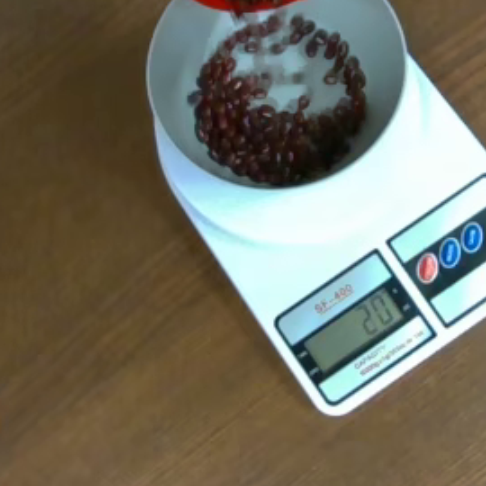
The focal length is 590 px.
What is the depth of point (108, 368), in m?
0.335
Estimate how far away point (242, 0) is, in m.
0.245
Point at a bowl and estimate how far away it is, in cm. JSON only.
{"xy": [346, 8], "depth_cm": 29.0}
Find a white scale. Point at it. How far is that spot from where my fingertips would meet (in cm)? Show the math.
Where the fingertips would meet: at (263, 425), depth ≈ 9.5 cm
White scale: at (378, 260), depth ≈ 31.1 cm
Ahead = object depth - fingertip depth = 31.1 - 9.5 = 21.6 cm
Right of the fingertips ≈ 5.9 cm
Down from the fingertips ≈ -1.2 cm
Distance = sqrt(ahead^2 + right^2 + down^2) = sqrt(21.6^2 + 5.9^2 + (-1.2)^2) = 22.4 cm
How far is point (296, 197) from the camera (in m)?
0.302
